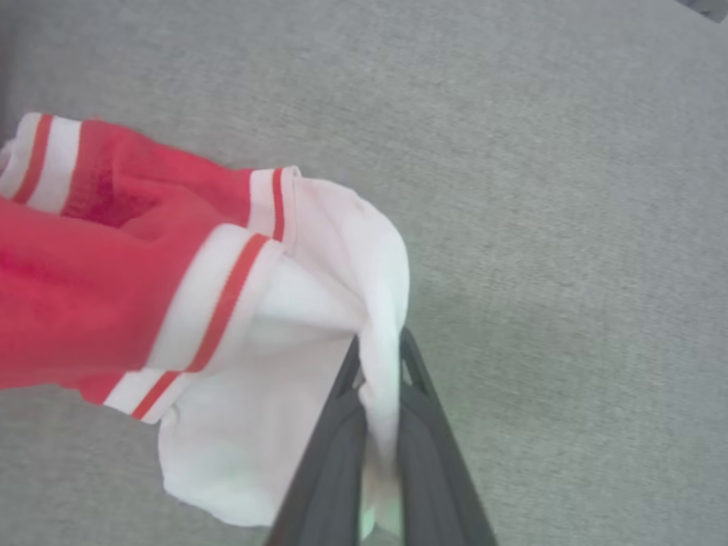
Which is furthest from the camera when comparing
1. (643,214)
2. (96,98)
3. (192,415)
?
(643,214)

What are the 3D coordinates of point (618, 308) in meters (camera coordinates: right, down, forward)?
(0.118, 0.017, 0.171)

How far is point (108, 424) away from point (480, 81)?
0.700 ft

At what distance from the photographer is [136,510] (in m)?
0.133

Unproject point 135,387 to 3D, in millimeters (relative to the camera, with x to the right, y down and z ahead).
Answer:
(-72, 36, 119)

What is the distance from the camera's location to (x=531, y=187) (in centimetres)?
17.3

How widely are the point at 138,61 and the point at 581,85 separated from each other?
0.211 metres

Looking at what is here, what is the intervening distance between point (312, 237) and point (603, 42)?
21.0cm

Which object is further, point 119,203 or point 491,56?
point 491,56

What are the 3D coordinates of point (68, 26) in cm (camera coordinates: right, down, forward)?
(-12.2, -10.2, 15.1)

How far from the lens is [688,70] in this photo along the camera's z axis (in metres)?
0.215

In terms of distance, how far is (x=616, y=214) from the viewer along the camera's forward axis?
0.180m

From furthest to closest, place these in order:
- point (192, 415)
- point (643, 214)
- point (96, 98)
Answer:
1. point (643, 214)
2. point (96, 98)
3. point (192, 415)

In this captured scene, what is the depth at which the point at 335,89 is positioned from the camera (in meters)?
0.165

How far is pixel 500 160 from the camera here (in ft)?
0.567

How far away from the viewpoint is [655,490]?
16.0 cm

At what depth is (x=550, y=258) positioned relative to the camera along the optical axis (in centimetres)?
16.8

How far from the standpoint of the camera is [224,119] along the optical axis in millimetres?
154

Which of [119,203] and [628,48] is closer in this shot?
[119,203]

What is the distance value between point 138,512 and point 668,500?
22.0 centimetres

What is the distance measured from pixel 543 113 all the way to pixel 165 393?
0.203 metres

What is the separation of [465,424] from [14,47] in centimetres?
23.7

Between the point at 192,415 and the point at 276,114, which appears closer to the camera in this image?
the point at 192,415
